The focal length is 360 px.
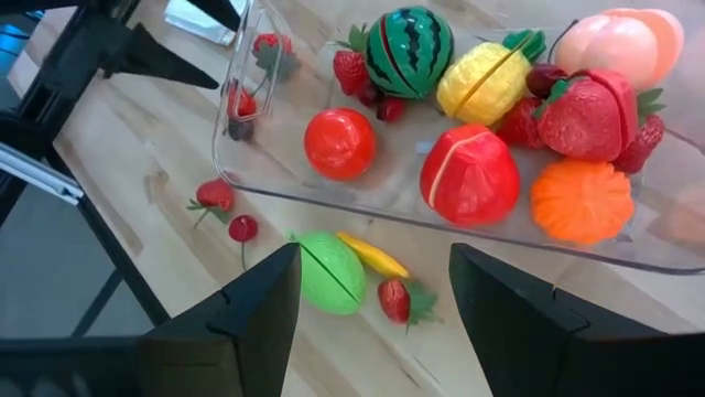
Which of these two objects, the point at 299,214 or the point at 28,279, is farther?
the point at 28,279

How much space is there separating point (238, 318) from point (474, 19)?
29.2 centimetres

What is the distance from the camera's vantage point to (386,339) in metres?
0.266

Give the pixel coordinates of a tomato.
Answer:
(338,143)

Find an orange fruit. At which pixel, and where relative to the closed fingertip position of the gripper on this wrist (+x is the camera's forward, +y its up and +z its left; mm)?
(582, 199), offset (88, 18, -117)

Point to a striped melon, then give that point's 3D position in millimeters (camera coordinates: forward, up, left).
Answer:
(410,40), at (240, 105, -40)

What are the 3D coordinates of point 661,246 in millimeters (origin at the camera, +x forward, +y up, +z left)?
(212, -29, -185)

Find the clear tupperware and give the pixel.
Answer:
[617,256]

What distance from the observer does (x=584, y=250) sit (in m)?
0.226

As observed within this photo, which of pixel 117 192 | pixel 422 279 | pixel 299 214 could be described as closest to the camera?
pixel 422 279

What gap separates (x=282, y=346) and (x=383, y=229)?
0.203 metres

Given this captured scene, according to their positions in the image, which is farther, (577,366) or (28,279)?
(28,279)

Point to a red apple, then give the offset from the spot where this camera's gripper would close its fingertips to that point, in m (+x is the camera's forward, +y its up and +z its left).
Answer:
(469, 171), offset (0.098, 0.034, -0.058)

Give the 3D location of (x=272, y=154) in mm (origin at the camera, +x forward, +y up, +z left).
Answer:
(333, 39, 72)

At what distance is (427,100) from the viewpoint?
0.281 m

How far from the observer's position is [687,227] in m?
0.208

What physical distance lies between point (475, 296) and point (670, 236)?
7.71 inches

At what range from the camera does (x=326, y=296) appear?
0.245m

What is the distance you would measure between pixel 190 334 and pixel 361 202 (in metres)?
0.237

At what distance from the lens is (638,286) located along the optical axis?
0.213 meters

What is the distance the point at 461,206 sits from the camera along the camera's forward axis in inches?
8.47

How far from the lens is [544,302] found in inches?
2.77
